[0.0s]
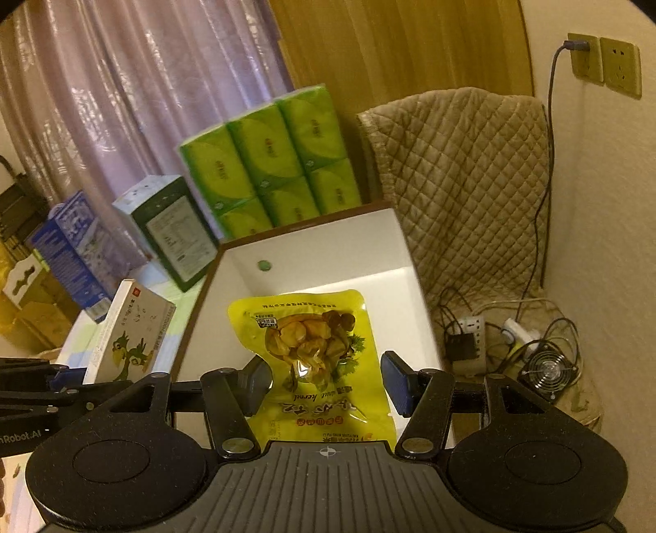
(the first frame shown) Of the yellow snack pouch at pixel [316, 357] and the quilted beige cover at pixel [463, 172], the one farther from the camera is the quilted beige cover.
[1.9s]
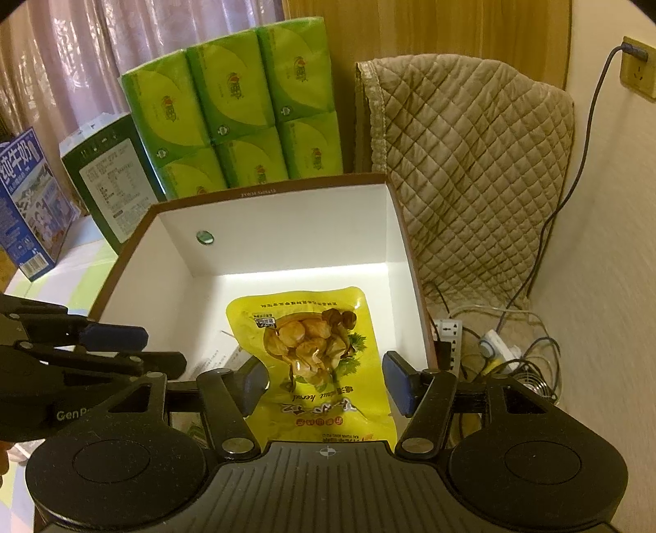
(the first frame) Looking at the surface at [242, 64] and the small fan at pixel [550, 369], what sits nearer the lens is the small fan at pixel [550, 369].
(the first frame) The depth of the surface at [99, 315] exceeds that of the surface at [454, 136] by 98mm.
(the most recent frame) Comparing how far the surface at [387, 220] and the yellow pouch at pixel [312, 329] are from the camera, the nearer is the yellow pouch at pixel [312, 329].
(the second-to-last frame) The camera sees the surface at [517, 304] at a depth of 694mm.
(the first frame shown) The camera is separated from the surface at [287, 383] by 133mm.
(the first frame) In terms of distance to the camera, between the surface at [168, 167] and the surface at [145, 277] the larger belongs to the surface at [168, 167].
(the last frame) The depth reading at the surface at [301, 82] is 315mm.
